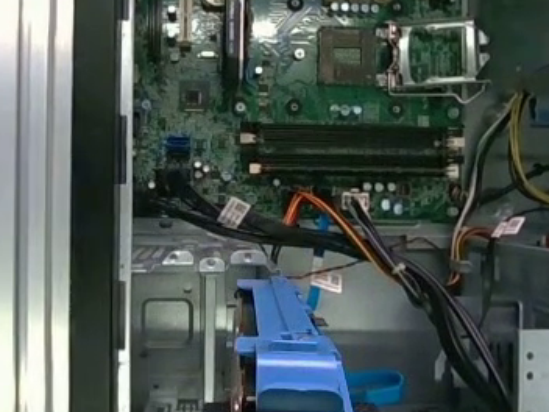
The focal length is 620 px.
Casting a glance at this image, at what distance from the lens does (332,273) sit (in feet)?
1.342

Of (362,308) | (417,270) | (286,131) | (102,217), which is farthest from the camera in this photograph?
(362,308)

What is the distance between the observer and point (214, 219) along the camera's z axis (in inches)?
14.90

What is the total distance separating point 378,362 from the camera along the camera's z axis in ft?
1.557

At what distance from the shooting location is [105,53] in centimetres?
27.7

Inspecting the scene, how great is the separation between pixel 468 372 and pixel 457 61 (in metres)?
0.227

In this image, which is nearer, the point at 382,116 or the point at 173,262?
the point at 173,262

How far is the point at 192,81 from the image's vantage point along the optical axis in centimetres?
43.7

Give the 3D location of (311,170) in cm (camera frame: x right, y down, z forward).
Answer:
(2.6, -2.5, 44.0)

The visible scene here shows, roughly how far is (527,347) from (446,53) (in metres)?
0.232

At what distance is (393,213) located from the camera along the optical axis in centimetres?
45.5

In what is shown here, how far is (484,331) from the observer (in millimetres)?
403

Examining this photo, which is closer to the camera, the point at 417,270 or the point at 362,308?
the point at 417,270

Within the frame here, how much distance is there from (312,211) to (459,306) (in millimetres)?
111

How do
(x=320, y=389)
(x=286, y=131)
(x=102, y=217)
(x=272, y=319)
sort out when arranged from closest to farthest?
(x=320, y=389) < (x=272, y=319) < (x=102, y=217) < (x=286, y=131)

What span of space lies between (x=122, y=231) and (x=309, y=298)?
152 mm

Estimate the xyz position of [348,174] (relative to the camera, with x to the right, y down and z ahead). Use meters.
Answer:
(0.052, -0.023, 0.444)

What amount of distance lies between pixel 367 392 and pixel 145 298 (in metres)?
0.218

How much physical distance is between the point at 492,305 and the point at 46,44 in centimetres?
36.2

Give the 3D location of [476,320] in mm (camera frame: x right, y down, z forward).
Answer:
(130, 74, 406)

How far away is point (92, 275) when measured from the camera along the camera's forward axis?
10.89 inches

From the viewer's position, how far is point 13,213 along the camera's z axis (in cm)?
44.0

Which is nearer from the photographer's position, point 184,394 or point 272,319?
point 272,319
